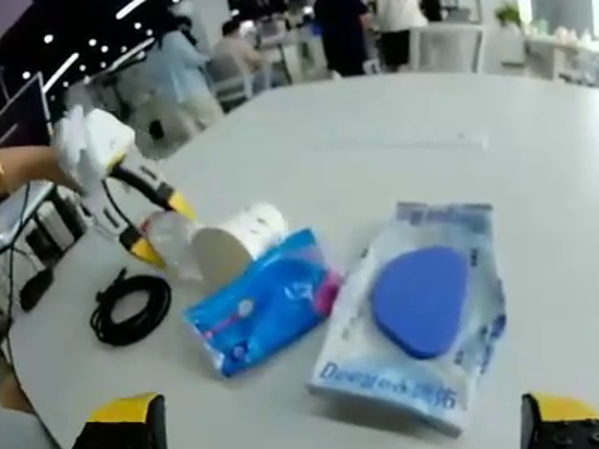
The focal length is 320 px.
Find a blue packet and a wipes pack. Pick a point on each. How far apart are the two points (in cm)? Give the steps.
Blue packet: pixel (285, 292), depth ≈ 25.4 cm
Wipes pack: pixel (361, 364), depth ≈ 20.2 cm
Offset across the image ≈ 7.3 cm
Depth offset = 25.4 − 20.2 = 5.2 cm
Distance = √(offset across the image² + depth offset²) = √(7.3² + 5.2²) = 9.0 cm
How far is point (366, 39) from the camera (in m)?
2.081
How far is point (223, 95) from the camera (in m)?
2.536
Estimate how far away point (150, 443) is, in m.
0.069
